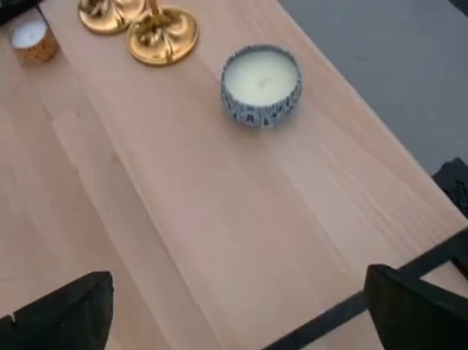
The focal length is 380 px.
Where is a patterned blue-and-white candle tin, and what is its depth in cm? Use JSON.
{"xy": [263, 82], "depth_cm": 28.9}
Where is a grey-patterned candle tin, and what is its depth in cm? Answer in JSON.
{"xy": [254, 116], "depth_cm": 28.4}
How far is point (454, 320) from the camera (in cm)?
7.2
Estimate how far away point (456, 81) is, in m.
1.364
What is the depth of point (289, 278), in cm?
26.9
